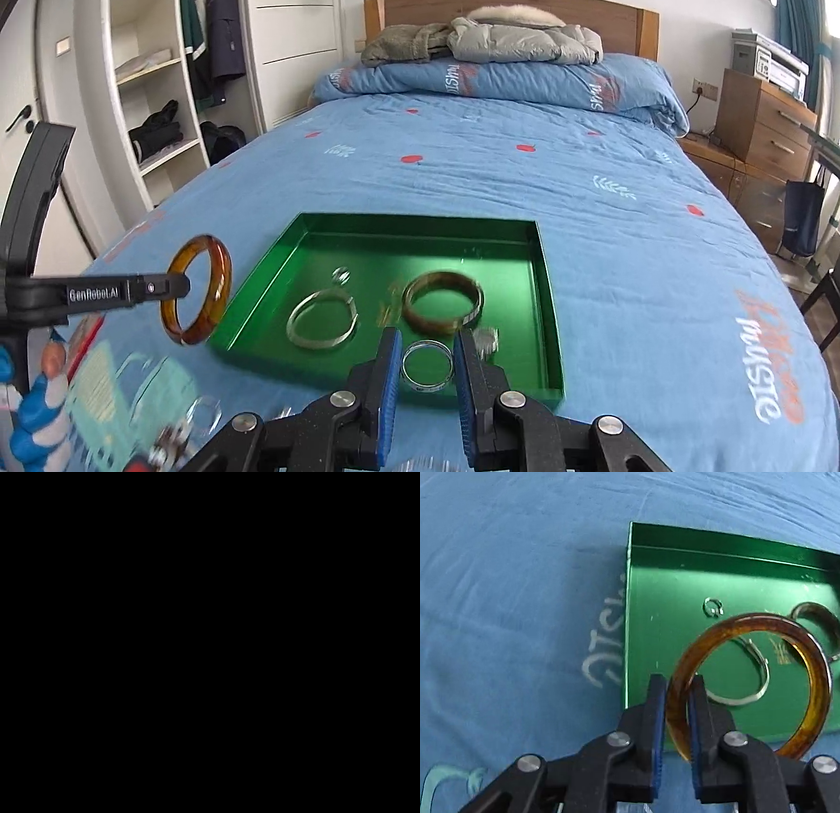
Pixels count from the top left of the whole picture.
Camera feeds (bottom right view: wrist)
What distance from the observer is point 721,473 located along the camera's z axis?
424mm

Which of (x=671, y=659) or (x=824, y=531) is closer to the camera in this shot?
(x=671, y=659)

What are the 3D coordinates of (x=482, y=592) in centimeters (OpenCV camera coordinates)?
(-14.9, -4.5, 26.3)

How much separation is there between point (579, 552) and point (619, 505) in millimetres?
100

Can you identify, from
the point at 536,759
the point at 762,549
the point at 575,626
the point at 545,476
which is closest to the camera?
the point at 536,759

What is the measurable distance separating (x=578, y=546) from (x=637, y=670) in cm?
15.3

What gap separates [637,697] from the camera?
8.81 inches

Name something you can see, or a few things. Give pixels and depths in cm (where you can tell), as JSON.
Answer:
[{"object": "amber bangle", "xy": [805, 652]}, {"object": "green tray", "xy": [644, 618], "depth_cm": 26.2}, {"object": "blue bedspread", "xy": [491, 523], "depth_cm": 31.4}]

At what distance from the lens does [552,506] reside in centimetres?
33.6

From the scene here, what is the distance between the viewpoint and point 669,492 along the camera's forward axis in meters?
0.37

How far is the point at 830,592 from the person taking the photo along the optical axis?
0.30 m

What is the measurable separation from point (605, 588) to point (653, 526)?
8.2 cm

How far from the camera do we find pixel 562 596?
0.27 m

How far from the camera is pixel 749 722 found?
8.60 inches

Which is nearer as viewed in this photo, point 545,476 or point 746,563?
point 746,563

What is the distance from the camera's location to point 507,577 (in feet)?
0.90

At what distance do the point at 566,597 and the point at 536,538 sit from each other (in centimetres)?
9.6

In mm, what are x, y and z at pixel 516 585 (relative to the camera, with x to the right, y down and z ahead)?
(-114, -53, 270)
